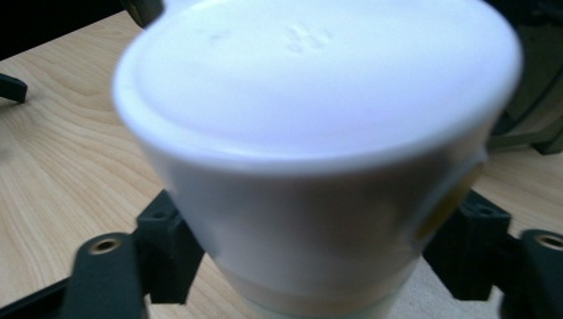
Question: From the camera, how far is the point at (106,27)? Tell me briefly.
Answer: The depth of the point at (106,27) is 0.42 m.

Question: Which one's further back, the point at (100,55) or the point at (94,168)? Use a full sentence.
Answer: Comparing the point at (94,168) and the point at (100,55), the more distant object is the point at (100,55).

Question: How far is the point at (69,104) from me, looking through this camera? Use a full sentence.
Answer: From the look of it, the point at (69,104) is 0.29 m from the camera.

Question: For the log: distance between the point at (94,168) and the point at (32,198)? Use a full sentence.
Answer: Taking depth into account, the point at (94,168) and the point at (32,198) are 0.04 m apart.

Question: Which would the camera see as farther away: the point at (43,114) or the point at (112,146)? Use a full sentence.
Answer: When the point at (43,114) and the point at (112,146) are compared by camera distance, the farther is the point at (43,114).

